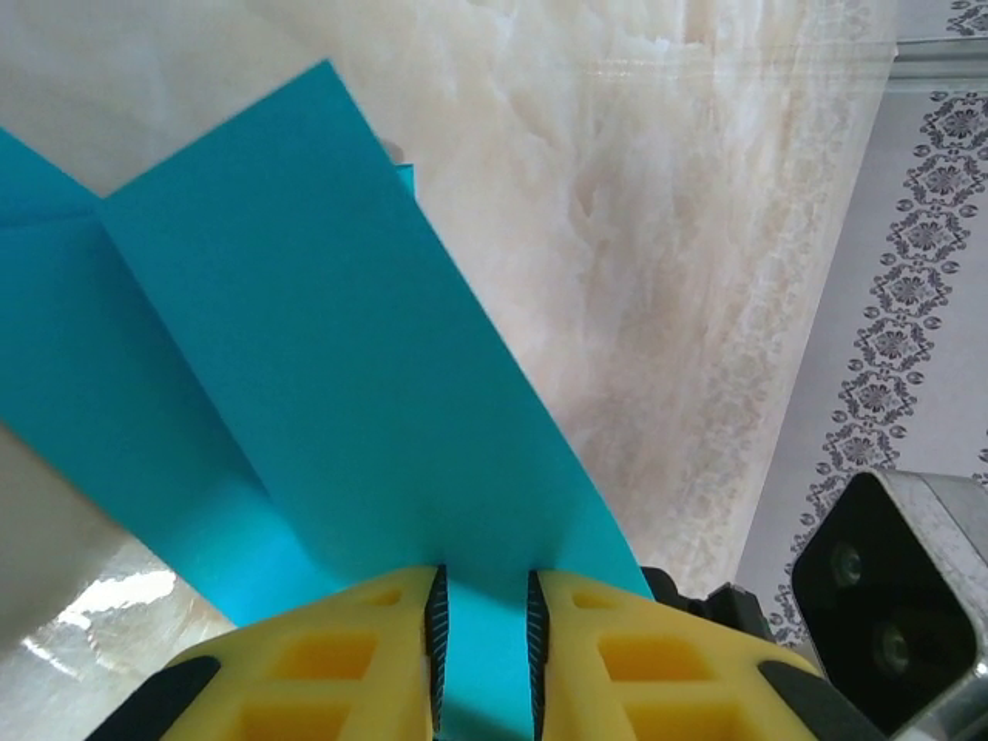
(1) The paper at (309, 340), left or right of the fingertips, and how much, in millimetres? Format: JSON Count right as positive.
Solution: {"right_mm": -23}
